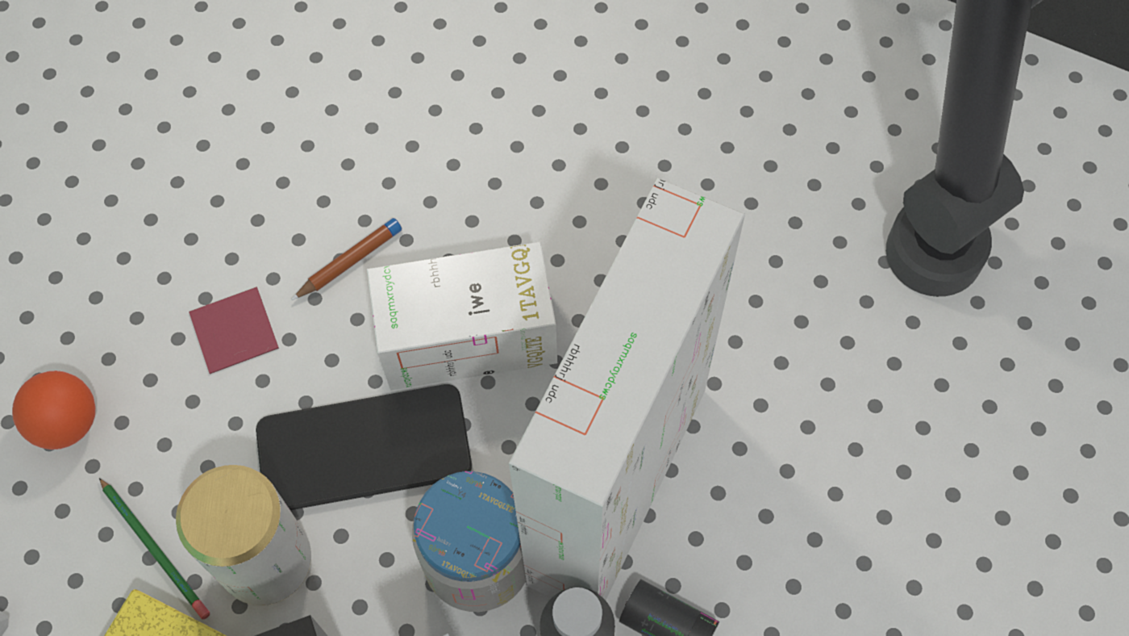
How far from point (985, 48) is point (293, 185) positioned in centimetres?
54.5

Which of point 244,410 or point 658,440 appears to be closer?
point 658,440

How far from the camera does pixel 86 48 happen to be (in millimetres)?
1182

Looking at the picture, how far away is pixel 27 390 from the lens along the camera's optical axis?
1.003 meters

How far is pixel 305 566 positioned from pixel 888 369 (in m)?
0.449

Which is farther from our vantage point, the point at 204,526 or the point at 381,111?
the point at 381,111

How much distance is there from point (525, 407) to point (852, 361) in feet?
0.811

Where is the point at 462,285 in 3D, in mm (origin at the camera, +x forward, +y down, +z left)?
(1009, -23, 73)

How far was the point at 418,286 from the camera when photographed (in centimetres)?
100.9

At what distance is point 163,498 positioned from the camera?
3.365 ft

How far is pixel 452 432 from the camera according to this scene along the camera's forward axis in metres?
1.035

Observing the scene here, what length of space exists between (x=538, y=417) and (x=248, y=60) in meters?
0.560

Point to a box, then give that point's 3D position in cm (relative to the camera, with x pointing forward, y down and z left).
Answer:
(623, 393), at (75.3, 4.0, -3.1)

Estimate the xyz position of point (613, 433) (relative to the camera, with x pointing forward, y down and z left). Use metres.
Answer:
(0.744, 0.061, -0.026)

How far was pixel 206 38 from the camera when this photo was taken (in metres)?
1.185

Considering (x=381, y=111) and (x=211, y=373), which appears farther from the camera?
(x=381, y=111)

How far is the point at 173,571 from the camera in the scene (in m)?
0.997

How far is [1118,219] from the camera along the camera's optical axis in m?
1.108
